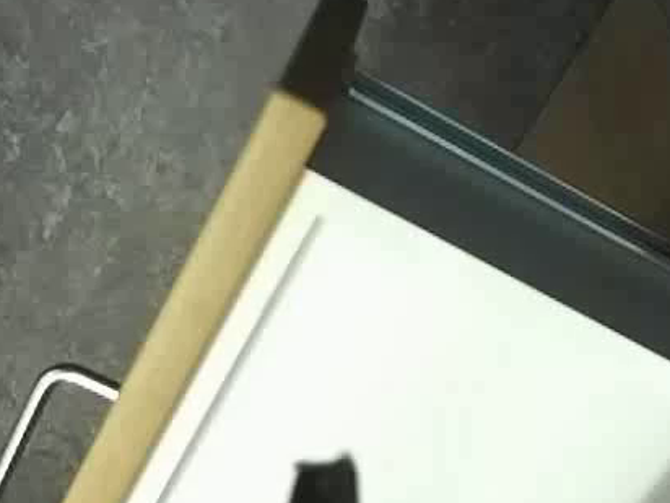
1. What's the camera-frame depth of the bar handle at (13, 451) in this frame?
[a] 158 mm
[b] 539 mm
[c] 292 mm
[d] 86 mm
b
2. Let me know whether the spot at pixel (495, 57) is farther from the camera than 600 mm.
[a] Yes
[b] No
a
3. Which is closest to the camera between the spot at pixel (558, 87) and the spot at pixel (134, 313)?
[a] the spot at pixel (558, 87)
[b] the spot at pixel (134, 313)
a
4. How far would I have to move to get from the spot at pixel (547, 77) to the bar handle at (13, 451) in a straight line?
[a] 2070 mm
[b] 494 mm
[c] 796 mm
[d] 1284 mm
c
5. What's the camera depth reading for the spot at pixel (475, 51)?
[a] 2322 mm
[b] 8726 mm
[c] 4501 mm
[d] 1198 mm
d
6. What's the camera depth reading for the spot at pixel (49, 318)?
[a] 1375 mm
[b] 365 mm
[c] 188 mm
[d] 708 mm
a
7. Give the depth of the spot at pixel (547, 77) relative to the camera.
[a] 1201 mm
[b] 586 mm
a
